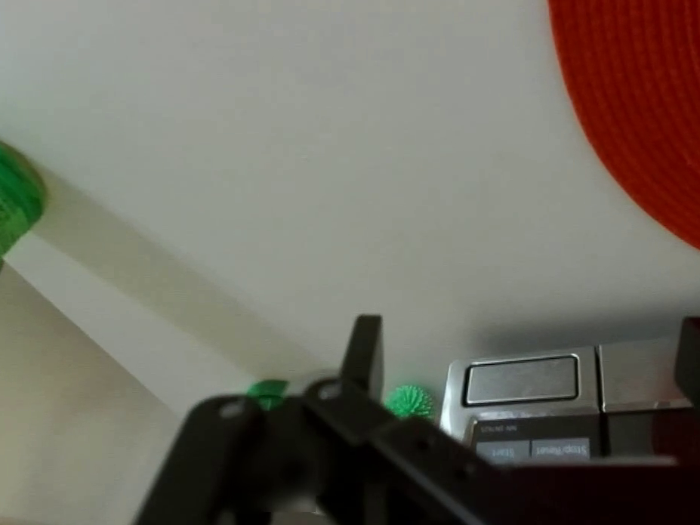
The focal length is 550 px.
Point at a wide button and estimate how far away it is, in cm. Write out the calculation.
Location: (522, 380)
Edges: (465, 384), (577, 377)
Size in the image = √((577 - 465)² + (384 - 377)²) = 112 px
True size ≈ 6.3 cm
Depth = focal length · true size / size in the image = 550 · 6.3 / 112 = 30.9 cm
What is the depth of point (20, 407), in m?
0.63
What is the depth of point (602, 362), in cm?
29.5
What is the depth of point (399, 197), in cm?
28.8
